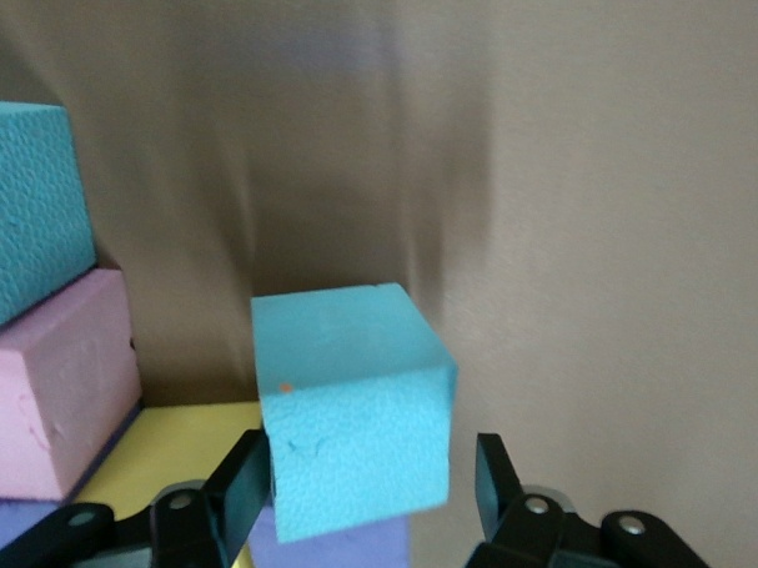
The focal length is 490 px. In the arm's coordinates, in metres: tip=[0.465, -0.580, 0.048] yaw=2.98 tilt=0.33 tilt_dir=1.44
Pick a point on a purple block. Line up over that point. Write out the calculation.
Purple block: pixel (370, 551)
Spot straight below the gripper: (373, 467)
Error right in the picture: about -0.002 m
Error up in the picture: about -0.035 m
Picture right, in the arm's axes = (cos(yaw), sin(yaw)) = (cos(2.98), sin(2.98)) = (-0.987, 0.161)
Picture up, in the arm's axes = (-sin(yaw), cos(yaw)) = (-0.161, -0.987)
Move = error right * picture right + error up * picture up = -0.002 * (-0.987, 0.161) + (-0.035) * (-0.161, -0.987) = (0.008, 0.034) m
New position = tip + move = (0.465, -0.580) + (0.008, 0.034) = (0.473, -0.546) m
Distance to move = sqrt(0.008^2 + 0.034^2) = 0.035 m
Already lined up (within 0.02 m)? 0.035 >= 0.02, so no
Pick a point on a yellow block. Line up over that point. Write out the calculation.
Yellow block: pixel (172, 445)
Spot straight below the gripper: (373, 467)
Error right in the picture: about -0.084 m
Error up in the picture: about -0.015 m (as if seen from straight overhead; perspective puts the point's pixel above the landing spot)
Picture right, in the arm's axes = (cos(yaw), sin(yaw)) = (cos(2.98), sin(2.98)) = (-0.987, 0.161)
Picture up, in the arm's axes = (-sin(yaw), cos(yaw)) = (-0.161, -0.987)
Move = error right * picture right + error up * picture up = -0.084 * (-0.987, 0.161) + (-0.015) * (-0.161, -0.987) = (0.085, 0.001) m
New position = tip + move = (0.465, -0.580) + (0.085, 0.001) = (0.550, -0.579) m
Distance to move = sqrt(0.085^2 + 0.001^2) = 0.085 m
Already lined up (within 0.02 m)? 0.085 >= 0.02, so no
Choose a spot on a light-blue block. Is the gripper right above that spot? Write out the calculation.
Light-blue block: pixel (356, 373)
Spot straight below the gripper: (373, 467)
Error right in the picture: about -0.002 m
Error up in the picture: about 0.044 m
Picture right, in the arm's axes = (cos(yaw), sin(yaw)) = (cos(2.98), sin(2.98)) = (-0.987, 0.161)
Picture up, in the arm's axes = (-sin(yaw), cos(yaw)) = (-0.161, -0.987)
Move = error right * picture right + error up * picture up = -0.002 * (-0.987, 0.161) + 0.044 * (-0.161, -0.987) = (-0.005, -0.044) m
New position = tip + move = (0.465, -0.580) + (-0.005, -0.044) = (0.460, -0.624) m
Distance to move = sqrt((-0.005)^2 + (-0.044)^2) = 0.044 m
Lined up (within 0.02 m)? 0.044 >= 0.02, so no
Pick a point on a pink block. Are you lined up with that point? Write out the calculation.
Pink block: pixel (70, 386)
Spot straight below the gripper: (373, 467)
Error right in the picture: about -0.103 m
Error up in the picture: about 0.027 m
Picture right, in the arm's axes = (cos(yaw), sin(yaw)) = (cos(2.98), sin(2.98)) = (-0.987, 0.161)
Picture up, in the arm's axes = (-sin(yaw), cos(yaw)) = (-0.161, -0.987)
Move = error right * picture right + error up * picture up = -0.103 * (-0.987, 0.161) + 0.027 * (-0.161, -0.987) = (0.097, -0.043) m
New position = tip + move = (0.465, -0.580) + (0.097, -0.043) = (0.562, -0.623) m
Distance to move = sqrt(0.097^2 + (-0.043)^2) = 0.106 m
Lined up (within 0.02 m)? 0.106 >= 0.02, so no
